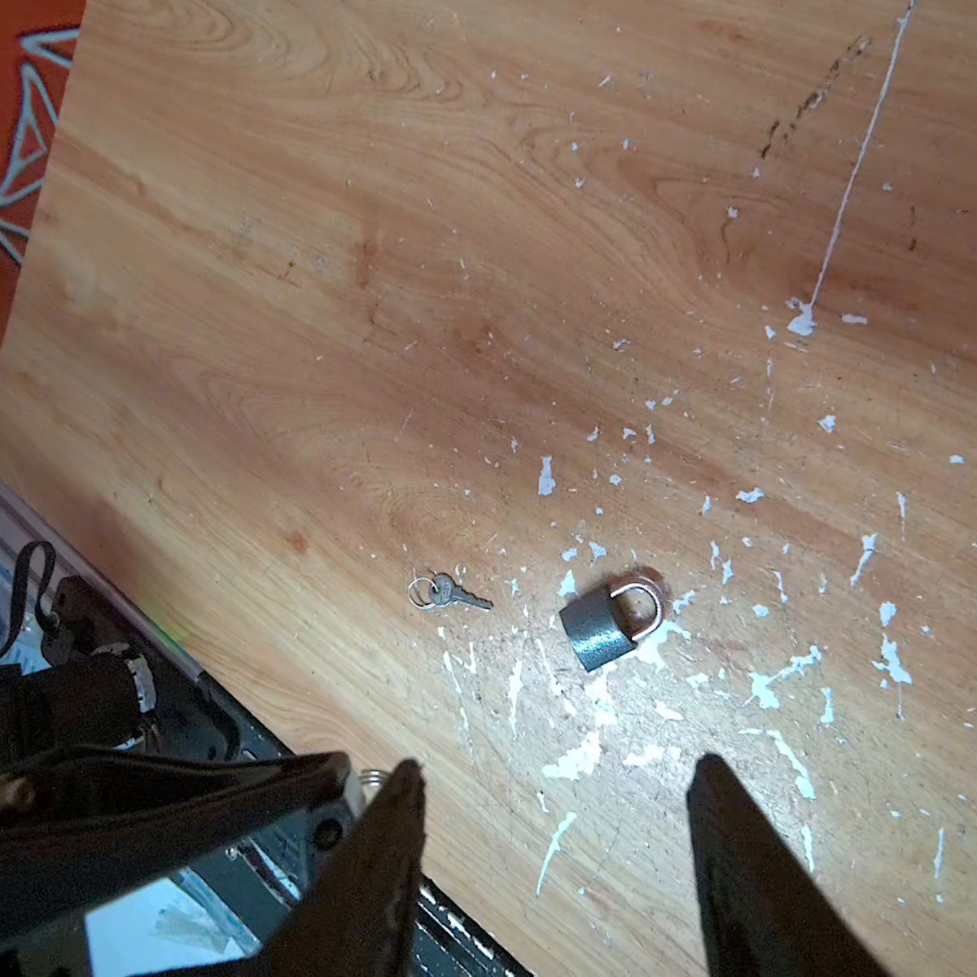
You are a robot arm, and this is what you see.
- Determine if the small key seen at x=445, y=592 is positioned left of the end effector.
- yep
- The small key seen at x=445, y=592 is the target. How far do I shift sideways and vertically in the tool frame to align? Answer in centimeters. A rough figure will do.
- 6 centimeters to the left and 11 centimeters down
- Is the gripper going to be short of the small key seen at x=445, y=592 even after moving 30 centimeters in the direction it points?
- nope
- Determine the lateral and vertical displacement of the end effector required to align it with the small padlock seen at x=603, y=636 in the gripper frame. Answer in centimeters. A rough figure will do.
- 2 centimeters to the right and 10 centimeters down
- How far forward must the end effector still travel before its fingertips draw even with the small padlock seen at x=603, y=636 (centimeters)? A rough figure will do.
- 14 centimeters
